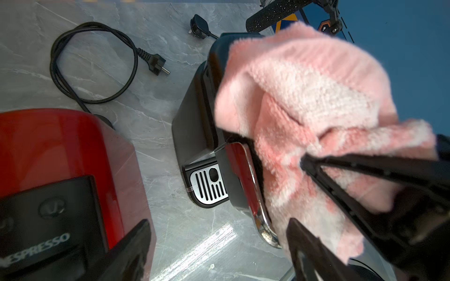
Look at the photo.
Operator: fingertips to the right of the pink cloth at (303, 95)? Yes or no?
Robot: No.
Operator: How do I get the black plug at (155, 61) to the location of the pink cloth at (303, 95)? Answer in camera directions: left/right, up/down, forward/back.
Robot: 0.18 m to the right; 0.13 m down; 0.25 m back.
